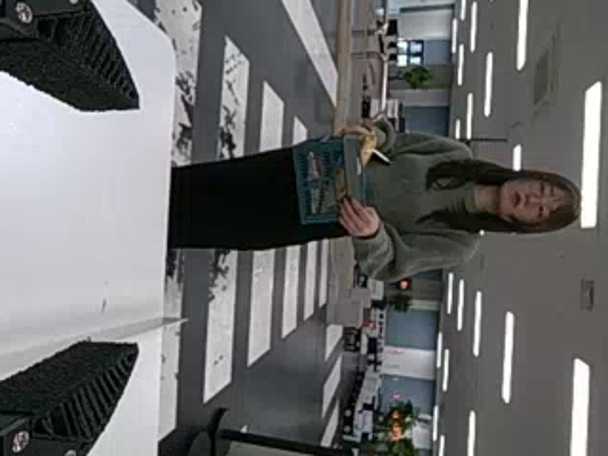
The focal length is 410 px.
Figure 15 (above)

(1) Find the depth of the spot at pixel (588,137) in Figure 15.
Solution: 3.72 m
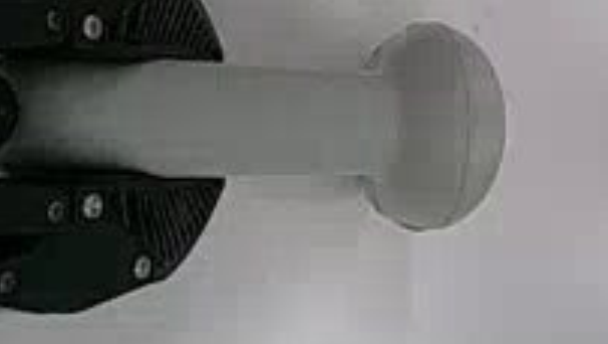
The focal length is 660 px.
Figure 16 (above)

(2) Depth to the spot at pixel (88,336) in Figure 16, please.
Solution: 0.22 m
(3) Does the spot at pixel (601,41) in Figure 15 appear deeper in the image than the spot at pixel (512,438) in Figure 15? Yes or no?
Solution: no
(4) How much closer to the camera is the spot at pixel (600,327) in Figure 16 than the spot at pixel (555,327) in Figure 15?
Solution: 3.93 m
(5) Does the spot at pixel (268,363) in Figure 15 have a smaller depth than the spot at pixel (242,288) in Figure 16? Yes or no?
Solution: no
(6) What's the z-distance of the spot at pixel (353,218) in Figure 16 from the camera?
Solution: 0.27 m
